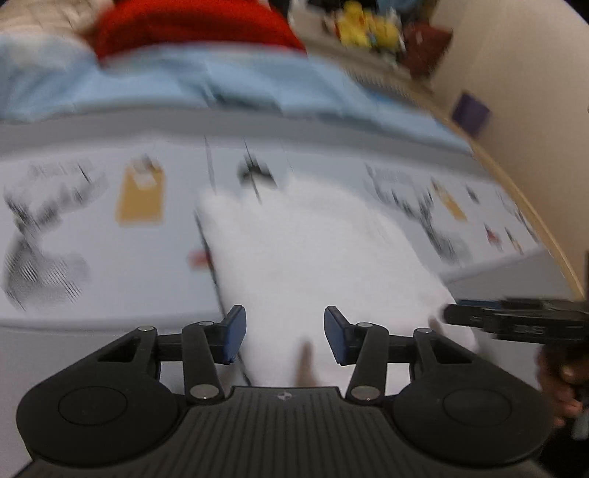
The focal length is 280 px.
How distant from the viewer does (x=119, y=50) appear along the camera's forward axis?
435 mm

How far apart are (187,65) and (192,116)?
15.3 cm

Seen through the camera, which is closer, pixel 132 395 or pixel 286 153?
pixel 132 395

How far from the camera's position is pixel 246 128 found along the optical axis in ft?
1.648

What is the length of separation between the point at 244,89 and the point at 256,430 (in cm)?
64.0

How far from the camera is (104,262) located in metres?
0.249

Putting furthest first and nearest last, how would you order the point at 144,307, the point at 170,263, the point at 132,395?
1. the point at 170,263
2. the point at 144,307
3. the point at 132,395

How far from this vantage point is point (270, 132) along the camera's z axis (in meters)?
0.514

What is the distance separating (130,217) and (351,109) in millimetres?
589

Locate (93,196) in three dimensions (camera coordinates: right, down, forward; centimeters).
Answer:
(-26.0, -6.6, 29.7)

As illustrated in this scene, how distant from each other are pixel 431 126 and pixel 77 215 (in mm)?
1141

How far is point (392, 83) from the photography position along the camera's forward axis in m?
1.217

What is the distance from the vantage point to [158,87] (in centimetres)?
49.7

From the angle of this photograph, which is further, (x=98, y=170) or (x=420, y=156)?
(x=420, y=156)

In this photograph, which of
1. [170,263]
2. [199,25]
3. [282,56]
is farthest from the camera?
[282,56]

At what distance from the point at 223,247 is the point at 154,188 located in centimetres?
15.1

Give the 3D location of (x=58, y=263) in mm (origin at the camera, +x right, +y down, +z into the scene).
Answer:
(-255, 20, 227)

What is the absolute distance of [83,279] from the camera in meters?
0.229

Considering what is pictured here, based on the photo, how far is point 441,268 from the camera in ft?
1.295

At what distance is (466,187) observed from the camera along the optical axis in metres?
0.660

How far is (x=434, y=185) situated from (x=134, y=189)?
0.621 meters

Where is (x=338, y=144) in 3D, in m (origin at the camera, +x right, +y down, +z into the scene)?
(0.110, -0.220, 0.562)

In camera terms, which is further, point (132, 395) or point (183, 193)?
point (183, 193)
